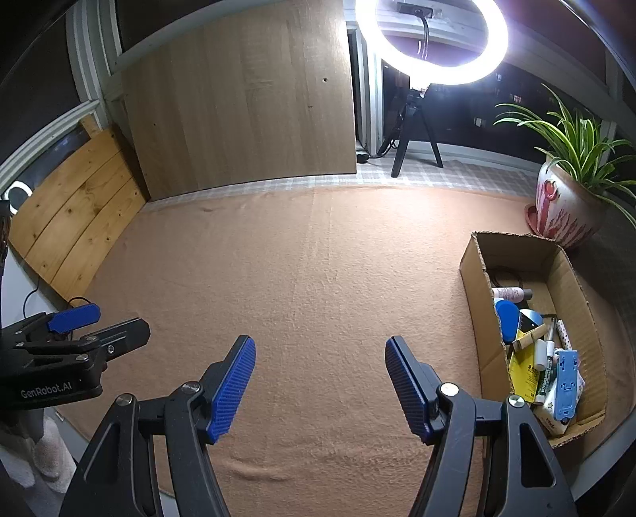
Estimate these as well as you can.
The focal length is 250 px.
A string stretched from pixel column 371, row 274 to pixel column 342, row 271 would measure 3.9 cm.
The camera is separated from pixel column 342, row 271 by 33.2 cm.
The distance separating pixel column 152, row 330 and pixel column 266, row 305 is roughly 18.9 cm.
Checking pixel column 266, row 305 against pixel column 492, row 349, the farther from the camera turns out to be pixel column 266, row 305.
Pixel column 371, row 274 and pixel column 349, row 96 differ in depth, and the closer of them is pixel column 371, row 274.
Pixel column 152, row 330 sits 30.2 cm from the camera.
